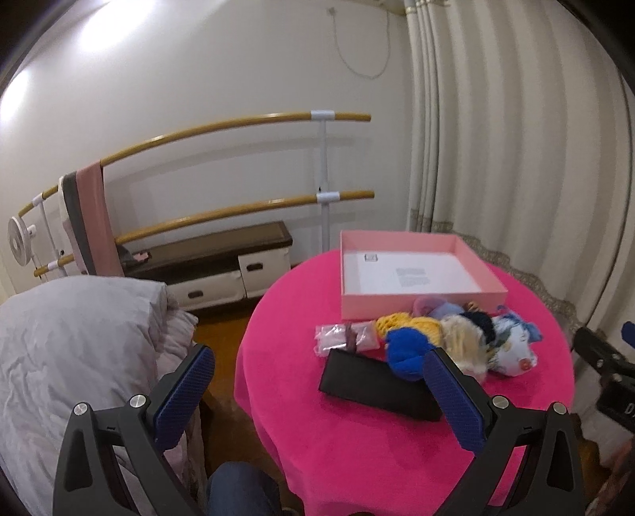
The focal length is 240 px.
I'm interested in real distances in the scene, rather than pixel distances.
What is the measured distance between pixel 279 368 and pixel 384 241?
0.405 meters

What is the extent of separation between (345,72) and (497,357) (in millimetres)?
1801

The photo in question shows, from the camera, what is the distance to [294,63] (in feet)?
3.843

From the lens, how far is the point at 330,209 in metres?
1.829

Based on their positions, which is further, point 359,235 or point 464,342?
point 359,235

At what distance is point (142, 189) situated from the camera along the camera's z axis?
128.8cm

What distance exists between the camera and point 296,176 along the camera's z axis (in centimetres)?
159.1

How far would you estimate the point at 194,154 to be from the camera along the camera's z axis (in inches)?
51.43

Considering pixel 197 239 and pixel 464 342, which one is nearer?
pixel 464 342

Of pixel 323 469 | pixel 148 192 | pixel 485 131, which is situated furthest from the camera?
pixel 148 192

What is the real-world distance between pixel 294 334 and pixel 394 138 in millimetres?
1821

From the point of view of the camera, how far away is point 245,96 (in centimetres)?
121.7

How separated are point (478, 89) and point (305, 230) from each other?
1523 millimetres

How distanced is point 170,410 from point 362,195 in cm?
147.8

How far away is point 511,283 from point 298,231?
1.494 meters

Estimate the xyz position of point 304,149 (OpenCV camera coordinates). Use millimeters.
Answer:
(-59, -810, 1507)

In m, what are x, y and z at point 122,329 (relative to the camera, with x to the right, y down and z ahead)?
(-0.414, 0.122, 0.412)

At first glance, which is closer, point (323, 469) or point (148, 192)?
point (323, 469)

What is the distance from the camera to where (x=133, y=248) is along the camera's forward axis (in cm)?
142.6

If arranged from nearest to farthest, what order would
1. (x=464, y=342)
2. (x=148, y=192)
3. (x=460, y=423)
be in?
(x=460, y=423) → (x=464, y=342) → (x=148, y=192)

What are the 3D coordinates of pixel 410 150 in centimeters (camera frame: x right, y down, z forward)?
(78.3, -98.9, 173.2)

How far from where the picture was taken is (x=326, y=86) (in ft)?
4.311

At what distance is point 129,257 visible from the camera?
1.242 meters
